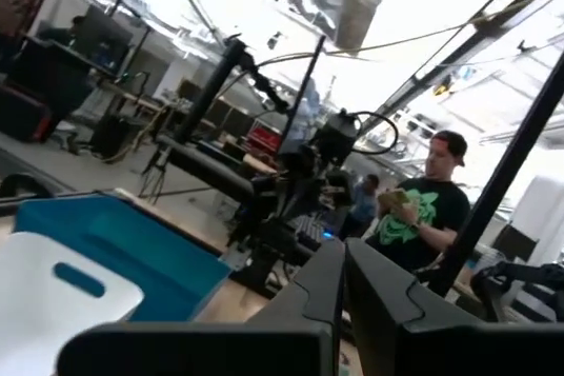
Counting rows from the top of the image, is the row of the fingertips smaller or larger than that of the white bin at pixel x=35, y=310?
The row number is smaller for the fingertips.

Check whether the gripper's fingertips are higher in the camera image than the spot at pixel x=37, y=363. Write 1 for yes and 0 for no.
1.

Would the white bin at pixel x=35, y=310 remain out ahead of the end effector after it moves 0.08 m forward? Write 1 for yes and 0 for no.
1

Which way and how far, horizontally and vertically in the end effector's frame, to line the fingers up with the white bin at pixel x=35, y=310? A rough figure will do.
It's 29 cm left and 17 cm down in the gripper's frame.

